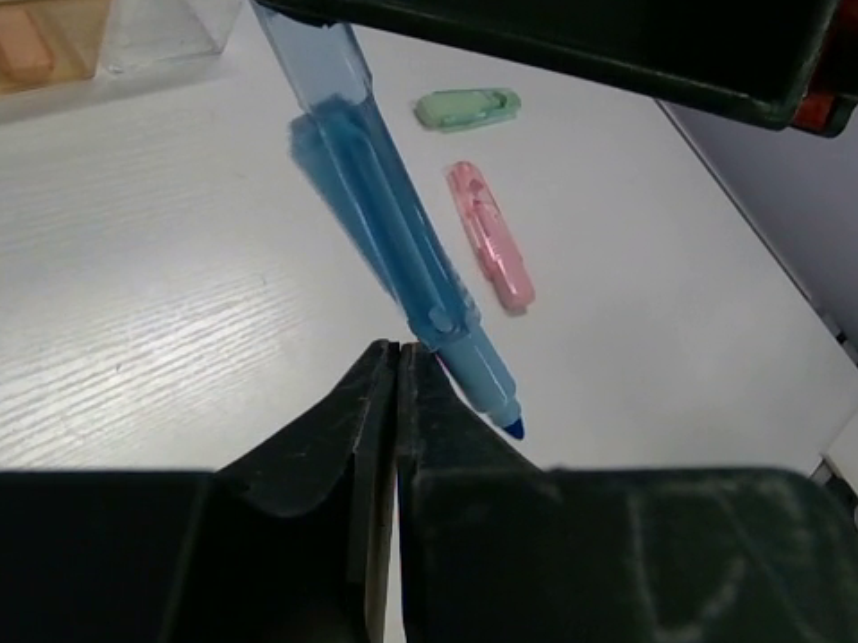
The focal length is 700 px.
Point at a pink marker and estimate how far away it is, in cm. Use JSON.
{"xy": [482, 221], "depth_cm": 45.9}
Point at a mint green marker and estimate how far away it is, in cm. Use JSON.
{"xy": [479, 106], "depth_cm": 51.5}
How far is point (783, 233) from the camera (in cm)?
68.3
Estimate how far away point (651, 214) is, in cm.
57.2
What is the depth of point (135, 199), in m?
0.357
